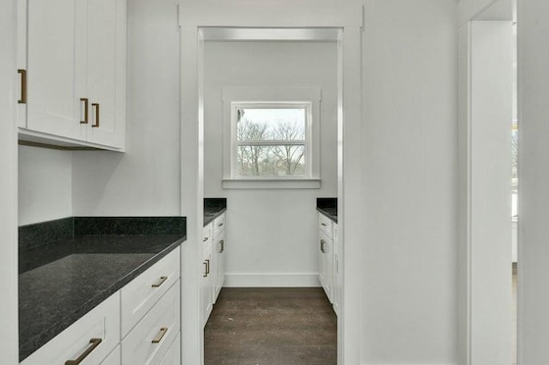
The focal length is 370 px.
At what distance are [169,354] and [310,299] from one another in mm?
2048

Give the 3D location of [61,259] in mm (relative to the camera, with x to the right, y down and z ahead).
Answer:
(-853, 308, 1484)

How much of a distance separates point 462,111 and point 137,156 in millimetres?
1803

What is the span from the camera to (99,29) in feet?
5.43

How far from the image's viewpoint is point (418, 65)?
82.7 inches

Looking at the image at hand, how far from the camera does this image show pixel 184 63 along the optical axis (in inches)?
79.8

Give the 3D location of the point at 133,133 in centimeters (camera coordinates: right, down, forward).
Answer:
(-77, -27, 204)

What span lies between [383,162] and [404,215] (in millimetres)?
319

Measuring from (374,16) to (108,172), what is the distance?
171cm

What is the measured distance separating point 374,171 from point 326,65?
2.31 metres

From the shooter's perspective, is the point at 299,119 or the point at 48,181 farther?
the point at 299,119

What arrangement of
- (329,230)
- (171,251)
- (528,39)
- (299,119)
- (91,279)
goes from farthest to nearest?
(299,119) > (329,230) > (171,251) > (91,279) > (528,39)

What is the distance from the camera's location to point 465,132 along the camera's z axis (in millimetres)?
2038

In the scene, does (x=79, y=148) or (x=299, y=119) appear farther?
(x=299, y=119)

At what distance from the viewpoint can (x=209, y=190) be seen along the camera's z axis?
4068 millimetres

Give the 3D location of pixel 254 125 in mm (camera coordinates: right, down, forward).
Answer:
(-227, -645, 4195)

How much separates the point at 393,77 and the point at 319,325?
1993 mm

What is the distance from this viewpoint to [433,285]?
212 cm

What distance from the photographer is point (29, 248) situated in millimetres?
1697

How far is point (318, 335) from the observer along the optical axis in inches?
112

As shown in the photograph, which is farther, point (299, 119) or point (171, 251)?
point (299, 119)

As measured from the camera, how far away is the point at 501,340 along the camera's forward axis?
203 cm

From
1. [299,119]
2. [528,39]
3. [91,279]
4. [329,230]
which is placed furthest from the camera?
[299,119]
